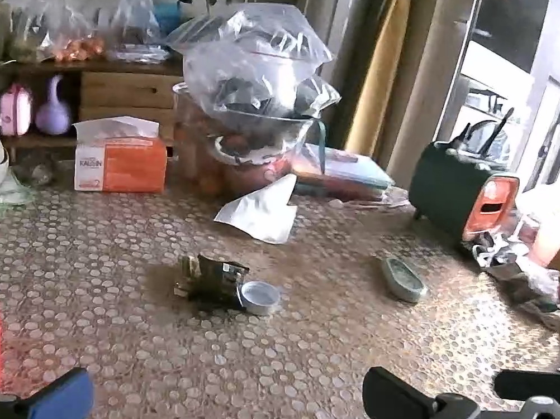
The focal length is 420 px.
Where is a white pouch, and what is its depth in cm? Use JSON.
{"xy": [261, 212], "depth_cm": 56.4}
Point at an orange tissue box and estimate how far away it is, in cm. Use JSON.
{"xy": [119, 162], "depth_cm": 55.7}
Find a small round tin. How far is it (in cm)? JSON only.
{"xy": [260, 297], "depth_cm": 43.2}
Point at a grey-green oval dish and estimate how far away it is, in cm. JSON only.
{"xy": [404, 279], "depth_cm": 50.4}
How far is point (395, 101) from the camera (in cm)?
164.8
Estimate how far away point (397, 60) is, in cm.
155.8
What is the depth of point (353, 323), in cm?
43.7
